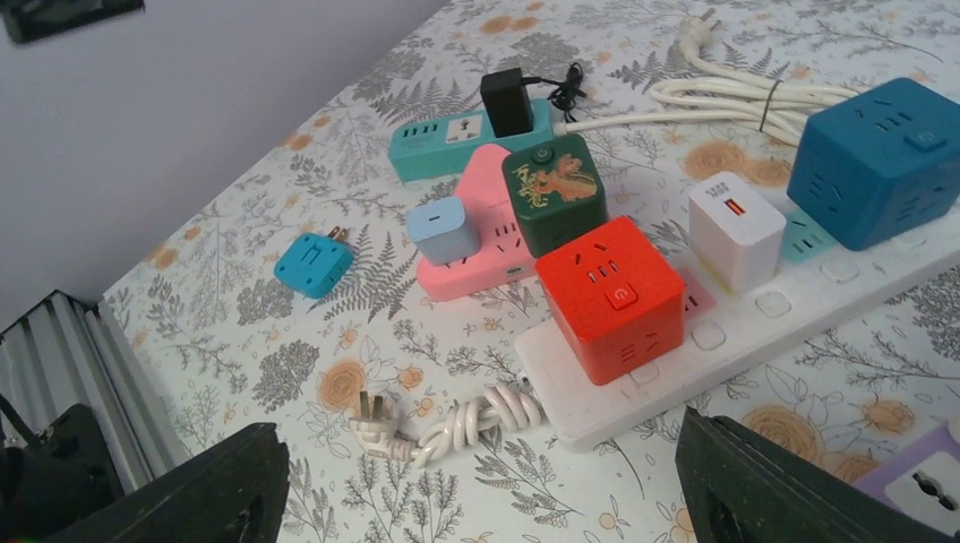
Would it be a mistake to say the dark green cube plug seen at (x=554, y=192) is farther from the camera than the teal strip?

Yes.

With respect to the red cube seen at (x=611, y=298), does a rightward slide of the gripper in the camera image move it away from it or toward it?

Toward it.

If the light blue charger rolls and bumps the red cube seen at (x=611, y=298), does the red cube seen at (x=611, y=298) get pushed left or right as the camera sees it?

Right.

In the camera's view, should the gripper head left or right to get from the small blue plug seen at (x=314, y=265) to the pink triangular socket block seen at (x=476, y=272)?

Right.

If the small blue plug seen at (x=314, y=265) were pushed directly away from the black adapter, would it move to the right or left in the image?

Left.

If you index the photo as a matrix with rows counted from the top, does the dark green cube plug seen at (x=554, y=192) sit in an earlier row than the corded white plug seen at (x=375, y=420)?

Yes.

